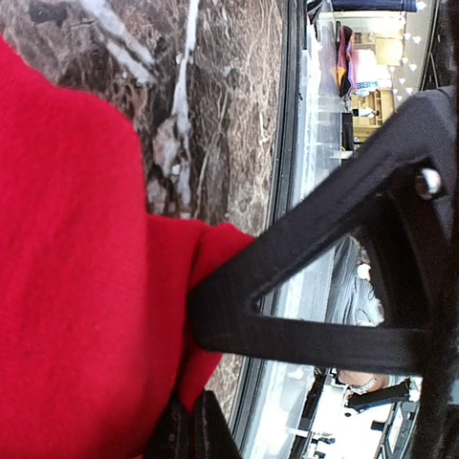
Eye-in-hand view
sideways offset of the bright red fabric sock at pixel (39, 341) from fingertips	Left 2.4 centimeters.
